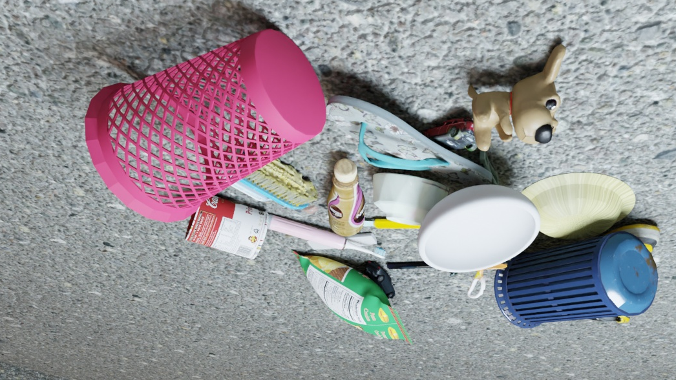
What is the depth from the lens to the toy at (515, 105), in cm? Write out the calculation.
Edge pixels: (563, 45), (478, 148)
Physical size parallel to the image plane ~ 15.6 cm
Size in pixels = sqrt((563 - 478)**2 + (148 - 45)**2) = 134 px
Focal length ~ 590 px
Distance = focal length * physical size / size in pixels = 590 * 15.6 / 134 = 68.7 cm
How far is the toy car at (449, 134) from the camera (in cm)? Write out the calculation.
Edge pixels: (423, 133), (475, 137)
Physical size parallel to the image plane ~ 6.9 cm
Size in pixels = sqrt((475 - 423)**2 + (137 - 133)**2) = 52 px
Distance = focal length * physical size / size in pixels = 590 * 6.9 / 52 = 78.3 cm
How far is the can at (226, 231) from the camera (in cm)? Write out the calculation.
Edge pixels: (193, 215), (265, 237)
Physical size parallel to the image plane ~ 12.9 cm
Size in pixels = sqrt((265 - 193)**2 + (237 - 215)**2) = 75 px
Distance = focal length * physical size / size in pixels = 590 * 12.9 / 75 = 101.5 cm
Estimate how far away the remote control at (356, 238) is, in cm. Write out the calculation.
Edge pixels: (309, 245), (375, 238)
Physical size parallel to the image plane ~ 12.5 cm
Size in pixels = sqrt((375 - 309)**2 + (245 - 238)**2) = 66 px
Distance = focal length * physical size / size in pixels = 590 * 12.5 / 66 = 111.7 cm
